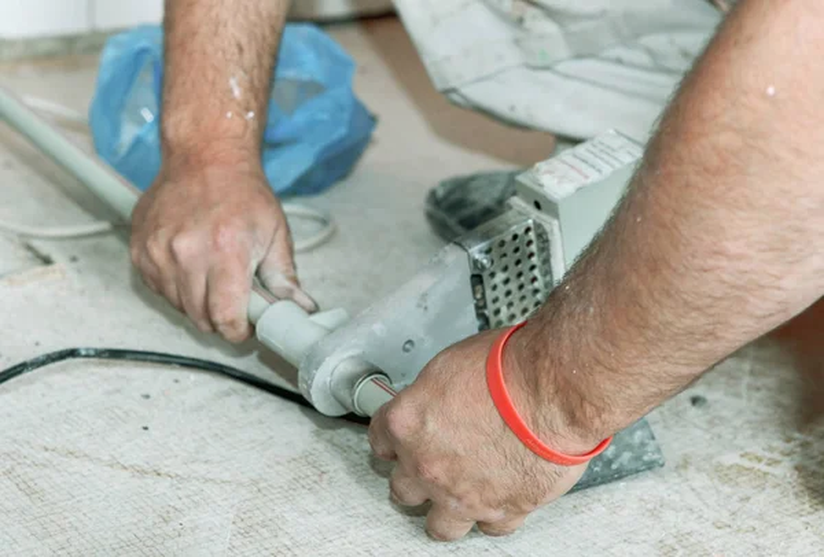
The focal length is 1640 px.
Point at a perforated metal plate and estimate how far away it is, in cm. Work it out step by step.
Position in the image: (508, 268)
Endpoints: (501, 325), (515, 209)
Size in pixels = sqrt((515 - 501)^2 + (325 - 209)^2) = 117 px
Actual size ≈ 6.8 cm
Distance from the camera = focal length * actual size / size in pixels = 1640 * 6.8 / 117 = 95.3 cm
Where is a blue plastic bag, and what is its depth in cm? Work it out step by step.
Position in the image: (293, 118)
Endpoints: (92, 102), (372, 118)
Size in pixels = sqrt((372 - 92)^2 + (118 - 102)^2) = 280 px
Actual size ≈ 21.1 cm
Distance from the camera = focal length * actual size / size in pixels = 1640 * 21.1 / 280 = 123.6 cm
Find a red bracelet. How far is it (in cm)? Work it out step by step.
Position in the image: (517, 419)
Endpoints: (486, 358), (569, 465)
Size in pixels = sqrt((569 - 486)^2 + (465 - 358)^2) = 135 px
Actual size ≈ 6.7 cm
Distance from the camera = focal length * actual size / size in pixels = 1640 * 6.7 / 135 = 81.4 cm
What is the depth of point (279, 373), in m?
1.023
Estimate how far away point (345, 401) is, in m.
0.904
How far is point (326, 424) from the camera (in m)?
0.973
